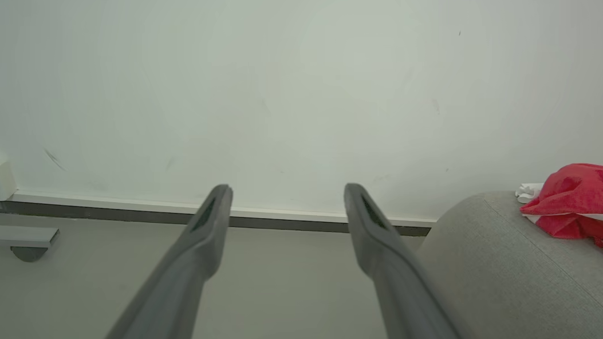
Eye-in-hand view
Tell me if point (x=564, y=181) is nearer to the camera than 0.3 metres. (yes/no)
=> No.
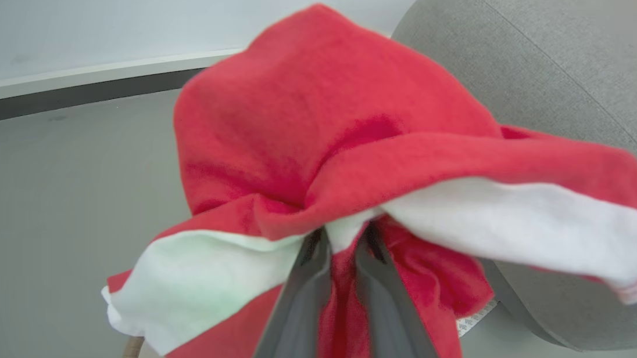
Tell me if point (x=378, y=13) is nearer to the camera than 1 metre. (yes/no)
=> Yes.
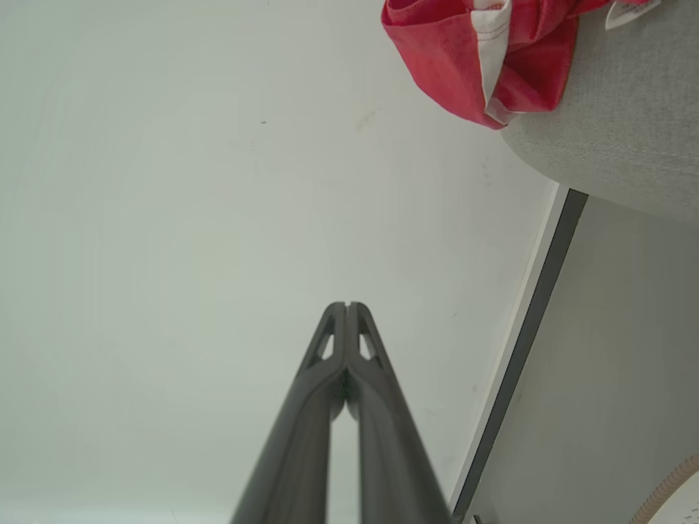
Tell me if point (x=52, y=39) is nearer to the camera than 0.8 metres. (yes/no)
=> Yes.
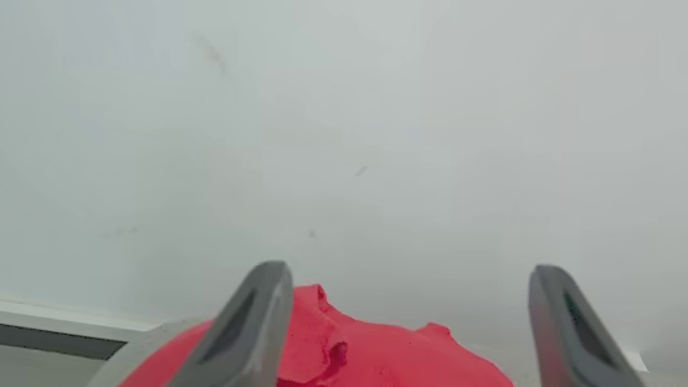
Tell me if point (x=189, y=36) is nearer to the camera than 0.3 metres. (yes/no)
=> No.
